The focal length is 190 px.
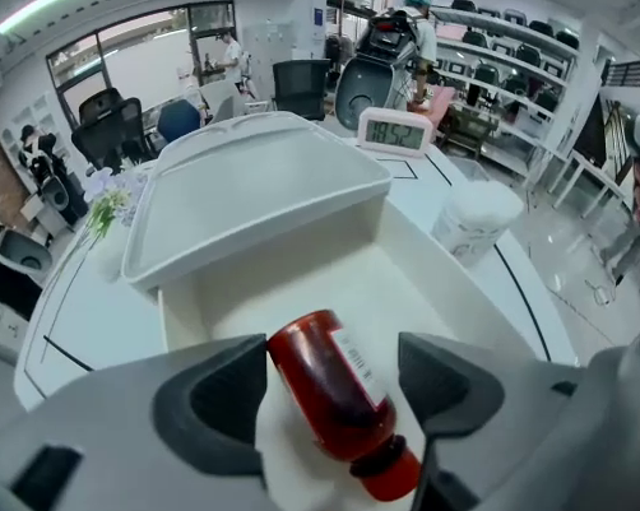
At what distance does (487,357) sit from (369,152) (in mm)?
376

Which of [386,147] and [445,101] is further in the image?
[445,101]

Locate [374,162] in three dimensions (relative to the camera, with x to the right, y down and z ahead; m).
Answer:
(0.045, -0.078, 0.146)

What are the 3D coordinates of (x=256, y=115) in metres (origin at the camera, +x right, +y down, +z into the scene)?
(-0.099, -0.211, 0.244)

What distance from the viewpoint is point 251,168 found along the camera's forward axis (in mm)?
154

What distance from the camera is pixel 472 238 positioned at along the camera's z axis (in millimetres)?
138

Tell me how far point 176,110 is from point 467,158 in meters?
3.30

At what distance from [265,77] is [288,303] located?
14.571 feet

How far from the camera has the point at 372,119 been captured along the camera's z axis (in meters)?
0.29

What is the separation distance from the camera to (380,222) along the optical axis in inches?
6.18

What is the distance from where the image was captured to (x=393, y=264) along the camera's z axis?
16.4 centimetres

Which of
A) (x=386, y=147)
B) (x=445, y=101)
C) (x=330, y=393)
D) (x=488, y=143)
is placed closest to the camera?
(x=330, y=393)

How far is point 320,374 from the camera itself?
0.267 ft

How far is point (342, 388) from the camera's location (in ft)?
0.26

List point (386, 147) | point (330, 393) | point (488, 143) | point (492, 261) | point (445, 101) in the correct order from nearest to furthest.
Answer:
point (330, 393), point (492, 261), point (386, 147), point (445, 101), point (488, 143)

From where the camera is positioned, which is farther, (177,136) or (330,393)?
(177,136)

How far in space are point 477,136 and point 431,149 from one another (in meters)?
2.40

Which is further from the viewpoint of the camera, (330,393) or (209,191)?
(209,191)

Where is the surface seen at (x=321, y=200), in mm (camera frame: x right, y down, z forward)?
(1, -32, 110)

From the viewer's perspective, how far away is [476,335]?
0.11m

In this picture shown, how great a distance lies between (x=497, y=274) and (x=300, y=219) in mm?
221

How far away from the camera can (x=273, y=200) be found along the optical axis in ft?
0.41

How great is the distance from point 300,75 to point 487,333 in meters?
2.03
